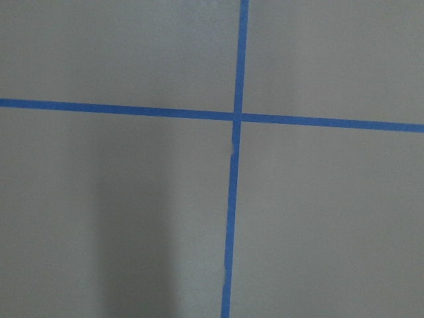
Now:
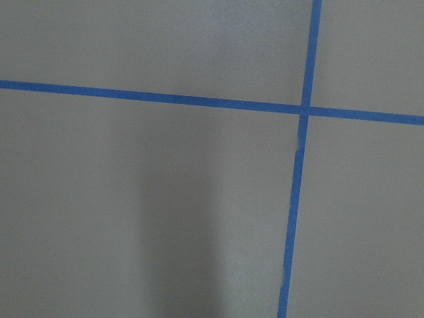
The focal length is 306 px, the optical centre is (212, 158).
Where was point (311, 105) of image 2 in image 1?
[242, 111]
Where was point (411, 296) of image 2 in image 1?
[342, 285]
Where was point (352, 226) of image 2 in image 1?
[285, 223]
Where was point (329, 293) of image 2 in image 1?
[268, 288]
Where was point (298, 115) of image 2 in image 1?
[231, 121]
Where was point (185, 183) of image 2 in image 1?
[127, 191]
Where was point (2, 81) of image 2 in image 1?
out of view
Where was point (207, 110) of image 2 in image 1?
[146, 120]
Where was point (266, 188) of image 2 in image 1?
[205, 191]
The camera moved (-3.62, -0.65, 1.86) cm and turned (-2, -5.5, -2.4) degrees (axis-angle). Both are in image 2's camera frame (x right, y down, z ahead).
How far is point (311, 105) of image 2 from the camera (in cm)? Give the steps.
In image 1: (242, 111)
Lens distortion: small
Corrected for the turn = (242, 111) rotated by (2, 5.5, 2.4) degrees = (275, 101)
Disparity in x = 275 - 311 = -36 px
Pixels from centre = 275 - 212 = 63 px
Depth = (focal length × move right - pixels from centre × move ahead) / disparity = (306 × (-3.62) - 63 × 1.86) / (-36) = (-1107.72 - 117.18) / (-36) = -1224.9 / (-36) = 34.0 cm
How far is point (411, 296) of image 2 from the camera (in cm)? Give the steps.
In image 1: (342, 285)
Lens distortion: small
Corrected for the turn = (342, 285) rotated by (2, 5.5, 2.4) degrees = (371, 284)
Disparity in x = 371 - 411 = -40 px
Pixels from centre = 371 - 212 = 159 px
Depth = (focal length × move right - pixels from centre × move ahead) / disparity = (306 × (-3.62) - 159 × 1.86) / (-40) = (-1107.72 - 295.74) / (-40) = -1403.46 / (-40) = 35.1 cm
